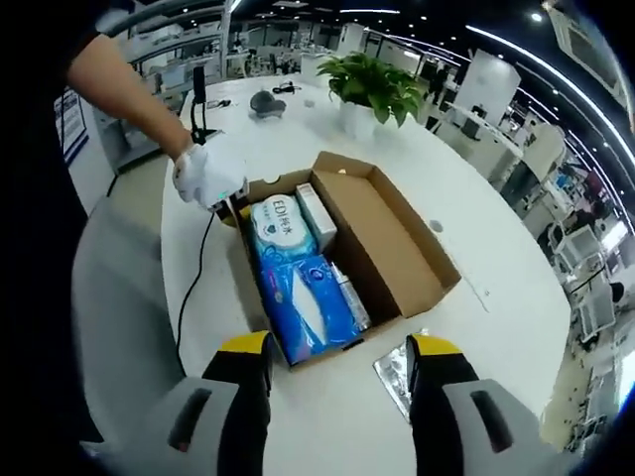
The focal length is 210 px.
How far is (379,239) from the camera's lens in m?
0.319

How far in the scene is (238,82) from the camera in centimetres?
99.3

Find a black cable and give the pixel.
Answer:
(190,289)

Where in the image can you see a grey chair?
[119, 297]

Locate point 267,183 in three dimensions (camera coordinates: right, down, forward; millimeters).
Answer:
(-112, -101, 334)

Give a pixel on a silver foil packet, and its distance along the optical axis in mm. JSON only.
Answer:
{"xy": [397, 377], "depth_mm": 267}

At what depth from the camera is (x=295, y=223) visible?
318 millimetres

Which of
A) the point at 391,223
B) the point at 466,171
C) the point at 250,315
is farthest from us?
the point at 466,171

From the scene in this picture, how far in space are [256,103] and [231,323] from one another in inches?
29.41

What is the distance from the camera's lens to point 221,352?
0.260 feet

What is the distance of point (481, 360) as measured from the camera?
29.4 centimetres

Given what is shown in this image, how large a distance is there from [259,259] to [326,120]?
0.657 metres

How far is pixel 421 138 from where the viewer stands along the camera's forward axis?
0.812 meters

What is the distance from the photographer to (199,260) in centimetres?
31.2

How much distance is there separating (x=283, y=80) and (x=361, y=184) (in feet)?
4.111

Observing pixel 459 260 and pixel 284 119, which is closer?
pixel 459 260

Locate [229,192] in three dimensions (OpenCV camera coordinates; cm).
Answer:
(-11.7, -5.7, 21.2)

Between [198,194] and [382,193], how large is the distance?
1.128ft

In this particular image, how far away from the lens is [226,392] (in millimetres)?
53

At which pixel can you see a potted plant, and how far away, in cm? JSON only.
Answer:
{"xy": [372, 84], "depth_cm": 48.7}

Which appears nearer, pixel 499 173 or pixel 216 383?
pixel 216 383

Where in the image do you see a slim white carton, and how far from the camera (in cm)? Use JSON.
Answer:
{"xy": [317, 218], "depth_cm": 32.7}

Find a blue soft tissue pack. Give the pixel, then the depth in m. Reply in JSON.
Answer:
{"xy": [308, 307], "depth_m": 0.253}
